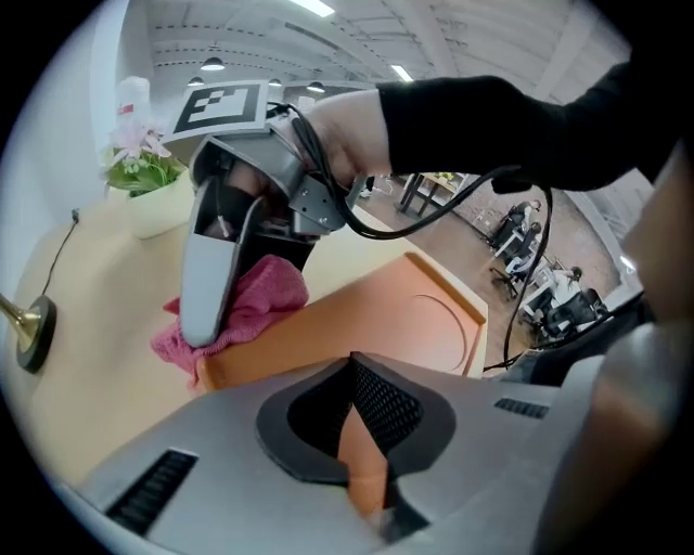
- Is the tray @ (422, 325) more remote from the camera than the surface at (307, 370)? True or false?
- True
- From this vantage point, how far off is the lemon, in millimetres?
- Not found
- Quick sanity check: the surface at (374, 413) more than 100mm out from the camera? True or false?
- False
